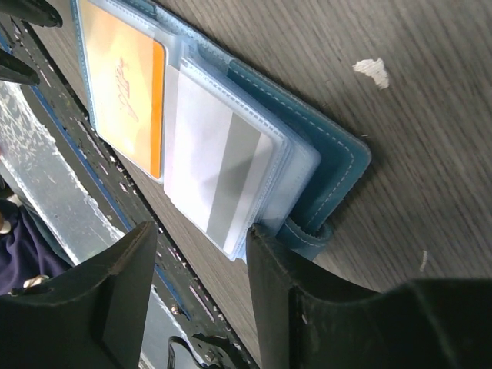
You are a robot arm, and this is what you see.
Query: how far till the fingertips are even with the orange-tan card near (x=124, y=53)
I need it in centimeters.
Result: 6.0 centimetres.
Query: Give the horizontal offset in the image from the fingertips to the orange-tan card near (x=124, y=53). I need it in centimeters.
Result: Left 3.3 centimetres.
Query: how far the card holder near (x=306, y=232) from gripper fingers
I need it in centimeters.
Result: 4.7 centimetres.
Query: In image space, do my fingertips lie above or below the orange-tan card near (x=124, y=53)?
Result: Below.
